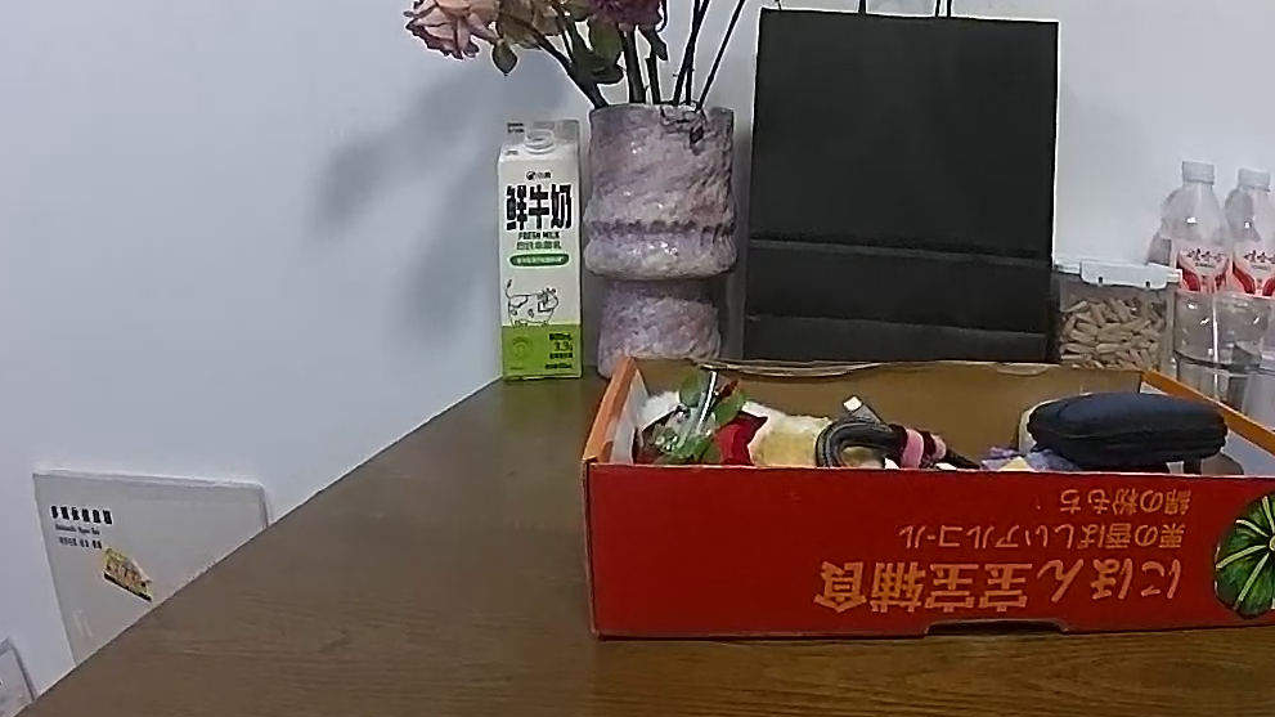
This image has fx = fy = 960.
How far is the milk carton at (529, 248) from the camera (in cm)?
86.3
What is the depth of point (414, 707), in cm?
32.4
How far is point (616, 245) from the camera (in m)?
0.793
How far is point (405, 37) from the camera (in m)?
0.866
